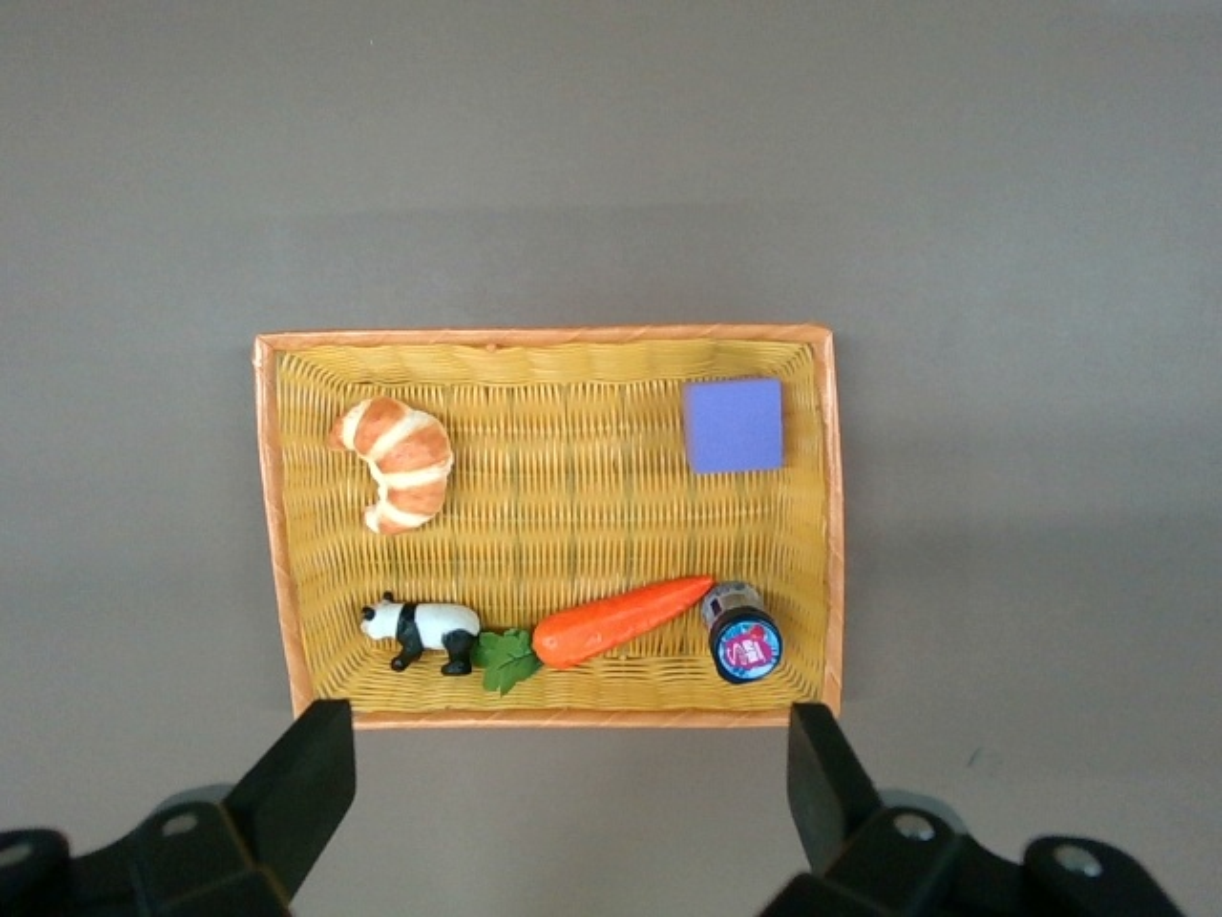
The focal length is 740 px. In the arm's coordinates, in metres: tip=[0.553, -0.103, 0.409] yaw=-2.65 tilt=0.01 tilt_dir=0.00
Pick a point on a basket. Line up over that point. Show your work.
Basket: at (575, 501)
Where the gripper would land: (607, 502)
Gap right in the picture: about -0.025 m
Gap up in the picture: about 0.001 m
Picture right, in the arm's axes = (cos(yaw), sin(yaw)) = (cos(-2.65), sin(-2.65)) = (-0.882, -0.472)
Picture up, in the arm's axes = (-sin(yaw), cos(yaw)) = (0.472, -0.882)
Move = gap right * picture right + gap up * picture up = -0.025 * (-0.882, -0.472) + 0.001 * (0.472, -0.882) = (0.023, 0.011) m
New position = tip + move = (0.553, -0.103) + (0.023, 0.011) = (0.576, -0.092) m
Distance to move = sqrt(0.023^2 + 0.011^2) = 0.025 m
Already lined up (within 0.02 m)? 0.025 >= 0.02, so no
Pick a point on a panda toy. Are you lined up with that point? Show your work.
Panda toy: at (426, 625)
Where the gripper would land: (607, 502)
Gap right in the picture: about -0.137 m
Gap up in the picture: about -0.087 m
Picture right, in the arm's axes = (cos(yaw), sin(yaw)) = (cos(-2.65), sin(-2.65)) = (-0.882, -0.472)
Picture up, in the arm's axes = (-sin(yaw), cos(yaw)) = (0.472, -0.882)
Move = gap right * picture right + gap up * picture up = -0.137 * (-0.882, -0.472) + (-0.087) * (0.472, -0.882) = (0.080, 0.141) m
New position = tip + move = (0.553, -0.103) + (0.080, 0.141) = (0.633, 0.038) m
Distance to move = sqrt(0.080^2 + 0.141^2) = 0.162 m
Lined up (within 0.02 m)? 0.162 >= 0.02, so no
